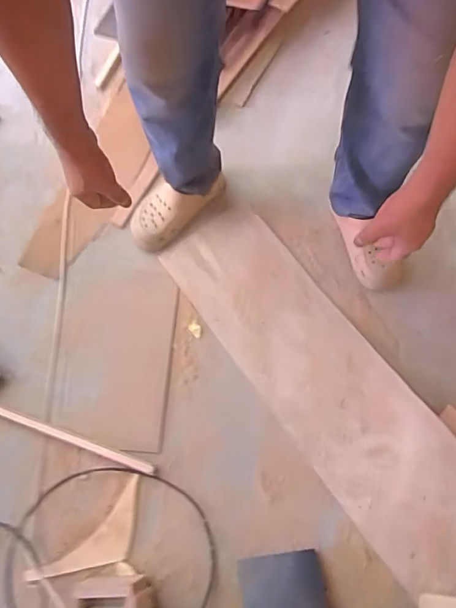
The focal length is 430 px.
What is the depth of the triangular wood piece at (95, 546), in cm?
80.3
